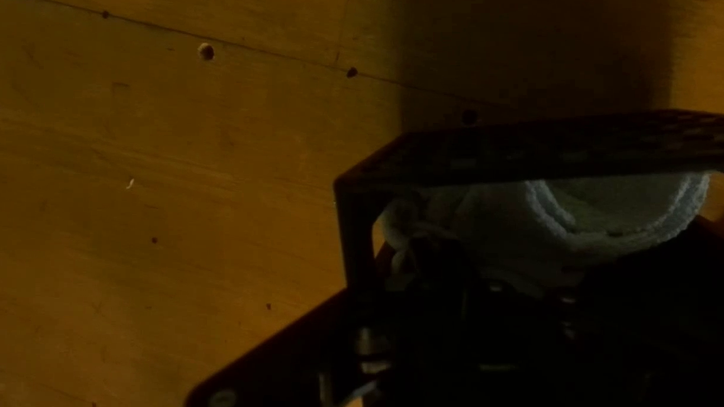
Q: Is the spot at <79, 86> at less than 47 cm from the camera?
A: yes
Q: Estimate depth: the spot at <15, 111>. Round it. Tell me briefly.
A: Approximately 30 cm.
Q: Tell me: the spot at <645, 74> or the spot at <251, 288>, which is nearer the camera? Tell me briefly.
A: The spot at <645, 74> is closest.
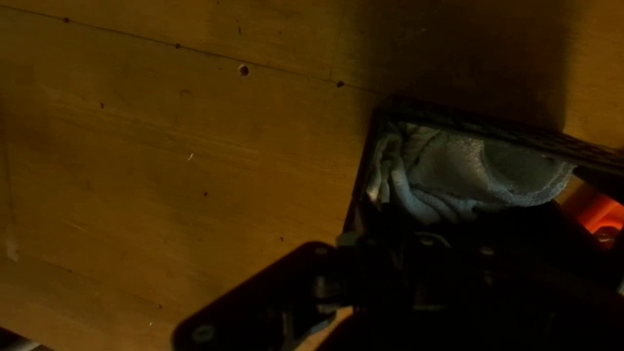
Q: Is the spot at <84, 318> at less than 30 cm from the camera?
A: no
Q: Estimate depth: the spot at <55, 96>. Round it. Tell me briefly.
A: Approximately 40 cm.
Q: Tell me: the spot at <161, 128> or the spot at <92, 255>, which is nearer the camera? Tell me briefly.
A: The spot at <161, 128> is closest.
